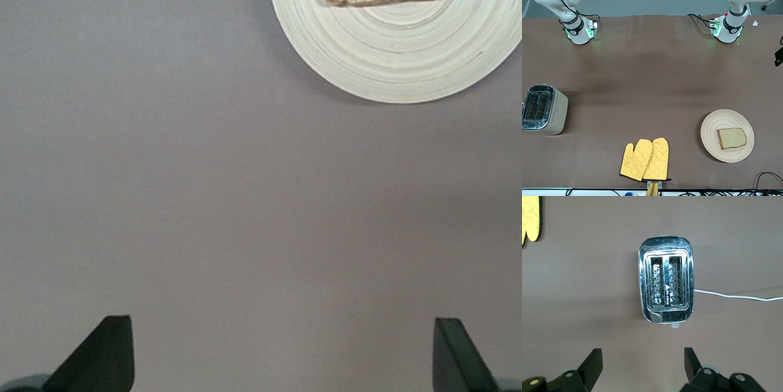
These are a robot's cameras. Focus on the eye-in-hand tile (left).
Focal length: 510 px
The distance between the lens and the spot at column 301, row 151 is 628 millimetres.
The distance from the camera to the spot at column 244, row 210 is 657 millimetres.
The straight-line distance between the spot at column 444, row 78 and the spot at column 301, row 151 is 191 millimetres.
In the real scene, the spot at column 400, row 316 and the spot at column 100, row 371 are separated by 577 millimetres, point to point.
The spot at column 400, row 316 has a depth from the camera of 659 millimetres.
